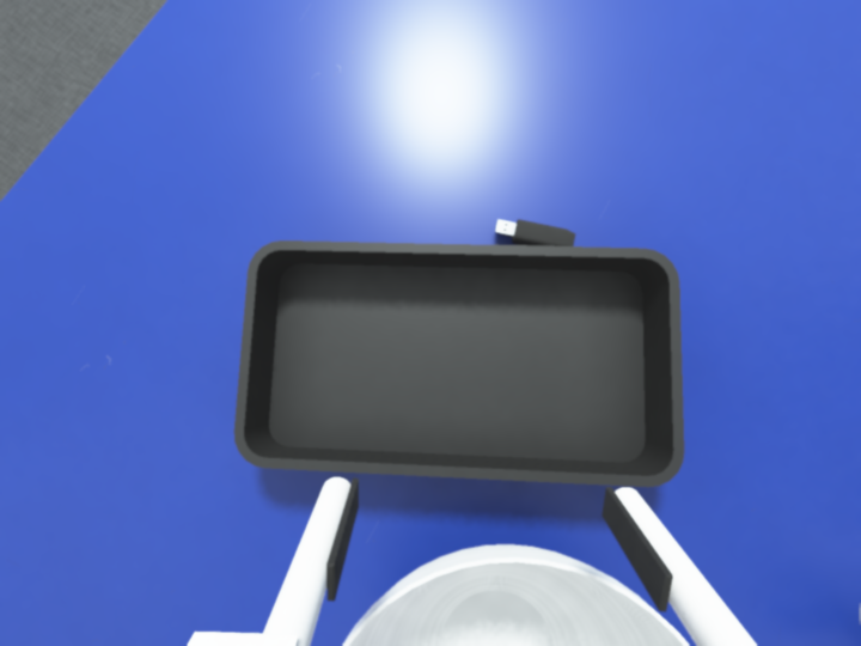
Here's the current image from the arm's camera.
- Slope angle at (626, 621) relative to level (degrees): 58
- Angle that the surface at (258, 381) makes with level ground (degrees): 90
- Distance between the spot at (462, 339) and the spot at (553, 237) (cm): 8
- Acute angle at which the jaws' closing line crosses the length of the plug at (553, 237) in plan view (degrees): 11
